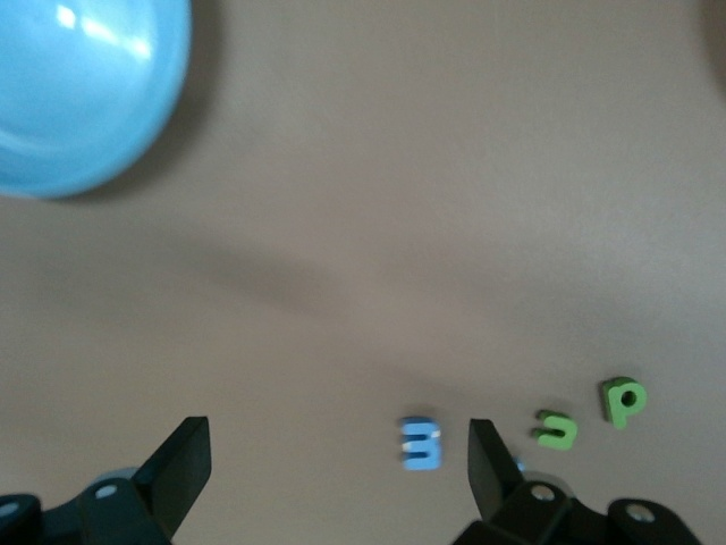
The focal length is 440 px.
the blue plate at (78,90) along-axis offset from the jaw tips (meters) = 0.098
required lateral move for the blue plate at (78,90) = left
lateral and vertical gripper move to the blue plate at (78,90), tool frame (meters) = left: 0.154; up: 0.161
